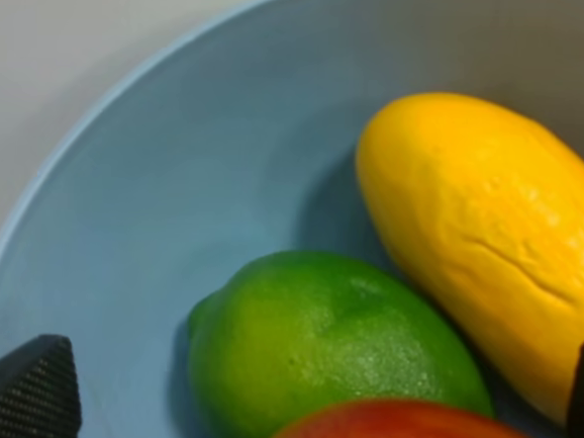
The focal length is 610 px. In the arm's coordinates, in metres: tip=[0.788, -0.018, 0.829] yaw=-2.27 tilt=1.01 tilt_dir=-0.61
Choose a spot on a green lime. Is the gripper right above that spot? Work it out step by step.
Green lime: at (327, 336)
Where the gripper would land: (330, 412)
Gap right in the picture ≈ 0.001 m
Gap up in the picture ≈ 0.018 m
Picture right, in the arm's axes = (cos(yaw), sin(yaw)) = (cos(-2.27), sin(-2.27)) = (-0.644, -0.765)
Picture up, in the arm's axes = (-sin(yaw), cos(yaw)) = (0.765, -0.644)
Move = gap right * picture right + gap up * picture up = 0.001 * (-0.644, -0.765) + 0.018 * (0.765, -0.644) = (0.013, -0.012) m
Target = tip + move = (0.788, -0.018) + (0.013, -0.012) = (0.801, -0.030) m
Distance to move = sqrt(0.013^2 + (-0.012)^2) = 0.018 m
Lined up (within 0.02 m)? 0.018 < 0.02, so yes
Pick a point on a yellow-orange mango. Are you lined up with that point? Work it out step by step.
Yellow-orange mango: at (487, 236)
Where the gripper would land: (330, 412)
Gap right in the picture ≈ 0.042 m
Gap up in the picture ≈ 0.040 m
Picture right, in the arm's axes = (cos(yaw), sin(yaw)) = (cos(-2.27), sin(-2.27)) = (-0.644, -0.765)
Picture up, in the arm's axes = (-sin(yaw), cos(yaw)) = (0.765, -0.644)
Move = gap right * picture right + gap up * picture up = 0.042 * (-0.644, -0.765) + 0.040 * (0.765, -0.644) = (0.004, -0.058) m
Target = tip + move = (0.788, -0.018) + (0.004, -0.058) = (0.792, -0.076) m
Distance to move = sqrt(0.004^2 + (-0.058)^2) = 0.058 m
Lined up (within 0.02 m)? 0.058 >= 0.02, so no
